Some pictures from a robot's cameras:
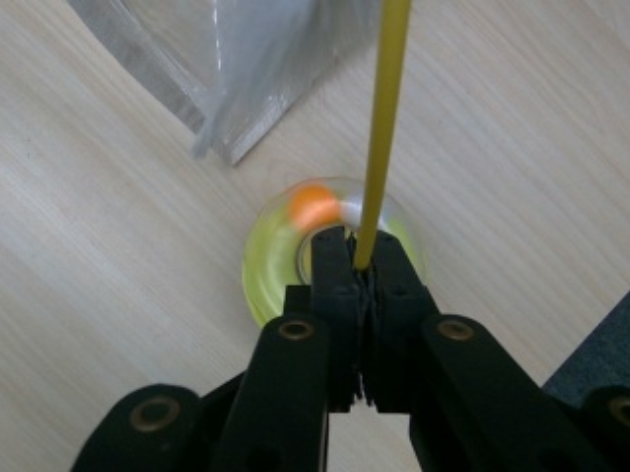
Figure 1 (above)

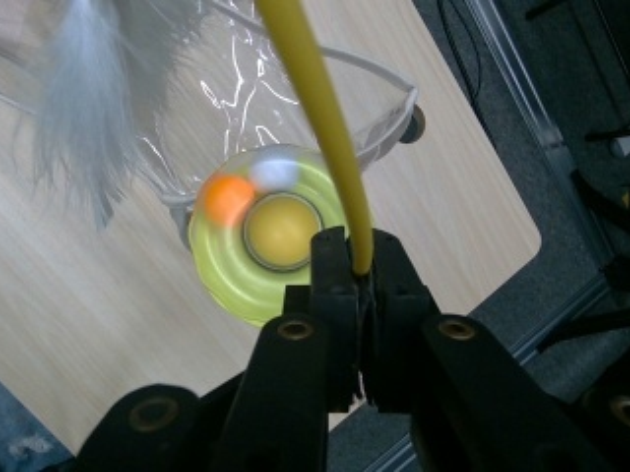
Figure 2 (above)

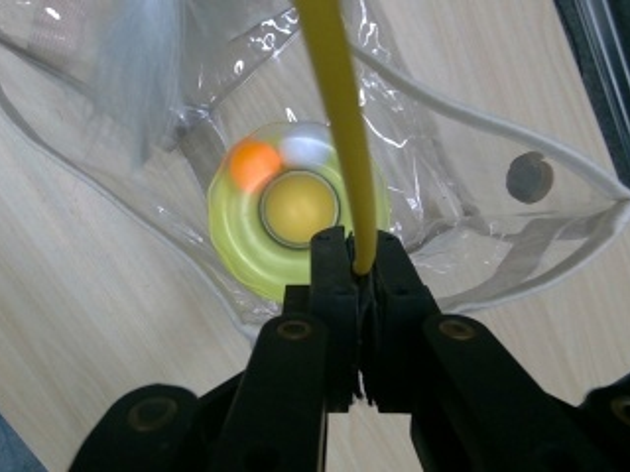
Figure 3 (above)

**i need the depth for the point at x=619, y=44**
1.097 metres.

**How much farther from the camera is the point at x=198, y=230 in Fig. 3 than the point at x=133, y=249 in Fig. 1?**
0.102 metres.

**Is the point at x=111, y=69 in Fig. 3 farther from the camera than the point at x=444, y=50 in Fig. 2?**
No.

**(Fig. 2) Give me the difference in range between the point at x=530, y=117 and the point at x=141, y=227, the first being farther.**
0.869 metres.

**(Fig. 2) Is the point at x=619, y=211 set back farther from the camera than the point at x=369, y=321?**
Yes.

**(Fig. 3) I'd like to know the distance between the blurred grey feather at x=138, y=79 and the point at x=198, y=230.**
0.128 metres.

